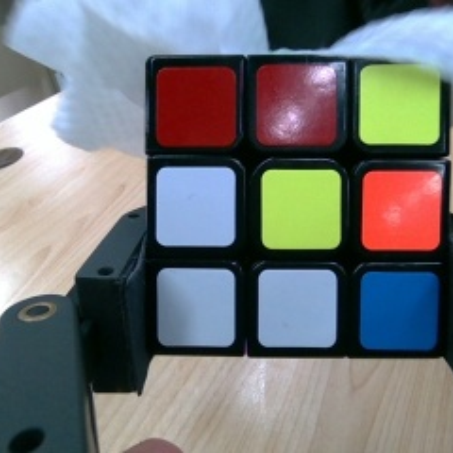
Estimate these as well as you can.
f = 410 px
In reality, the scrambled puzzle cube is 0.06 m wide.
